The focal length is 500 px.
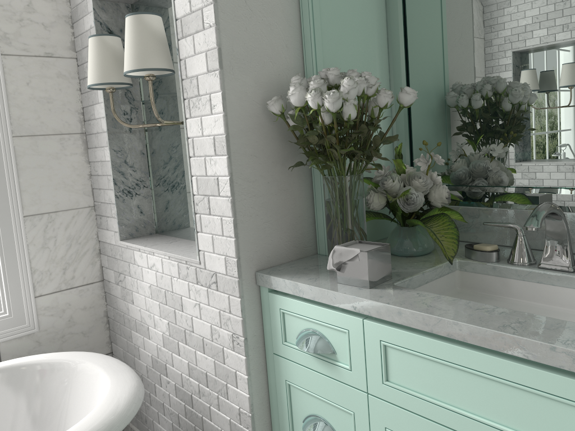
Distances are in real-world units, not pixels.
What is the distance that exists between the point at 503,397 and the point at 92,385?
1494 mm

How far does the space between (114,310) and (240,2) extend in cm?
166

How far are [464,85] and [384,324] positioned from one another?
0.97 m

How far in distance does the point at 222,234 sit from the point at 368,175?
0.64m

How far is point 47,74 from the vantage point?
7.68ft

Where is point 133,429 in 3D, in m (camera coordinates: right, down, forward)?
(-0.77, 1.17, 2.48)

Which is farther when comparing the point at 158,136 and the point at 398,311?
the point at 158,136

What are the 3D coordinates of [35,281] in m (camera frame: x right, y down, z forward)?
(-1.18, 0.41, 2.33)

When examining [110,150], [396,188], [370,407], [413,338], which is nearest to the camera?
[413,338]

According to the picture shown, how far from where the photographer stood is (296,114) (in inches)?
58.5

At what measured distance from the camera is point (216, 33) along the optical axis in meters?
1.53

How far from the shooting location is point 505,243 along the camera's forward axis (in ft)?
5.71

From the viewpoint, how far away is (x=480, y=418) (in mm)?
1105

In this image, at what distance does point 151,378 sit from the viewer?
2.25 meters

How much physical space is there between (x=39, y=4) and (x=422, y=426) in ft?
7.69

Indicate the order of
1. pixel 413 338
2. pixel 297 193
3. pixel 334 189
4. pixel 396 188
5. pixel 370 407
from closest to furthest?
pixel 413 338, pixel 370 407, pixel 334 189, pixel 396 188, pixel 297 193

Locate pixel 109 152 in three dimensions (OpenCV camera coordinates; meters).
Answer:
(-0.81, -0.19, 2.27)

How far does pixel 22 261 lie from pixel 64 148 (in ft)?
1.84

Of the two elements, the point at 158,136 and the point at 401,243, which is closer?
the point at 401,243

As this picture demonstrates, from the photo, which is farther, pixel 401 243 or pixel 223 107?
pixel 401 243

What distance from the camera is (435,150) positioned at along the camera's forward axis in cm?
191

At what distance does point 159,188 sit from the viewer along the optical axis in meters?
2.35

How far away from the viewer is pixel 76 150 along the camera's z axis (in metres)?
2.44
